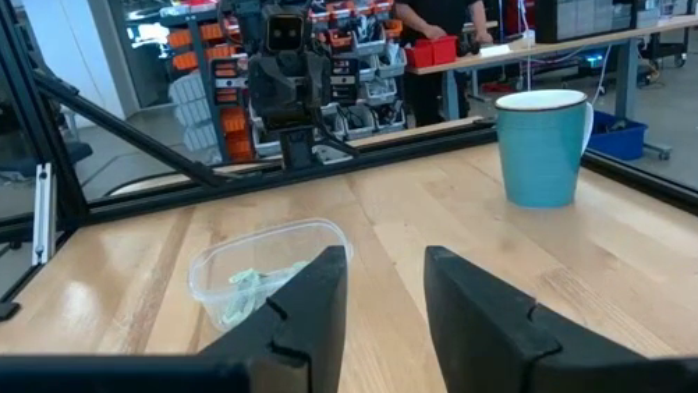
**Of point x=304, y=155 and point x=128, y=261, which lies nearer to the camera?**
point x=128, y=261

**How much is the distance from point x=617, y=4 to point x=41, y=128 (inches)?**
104.6

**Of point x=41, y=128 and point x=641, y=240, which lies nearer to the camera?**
point x=641, y=240

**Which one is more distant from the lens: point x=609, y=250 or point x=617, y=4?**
point x=617, y=4

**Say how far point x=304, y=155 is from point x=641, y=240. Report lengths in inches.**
18.3

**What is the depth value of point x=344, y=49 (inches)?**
83.7

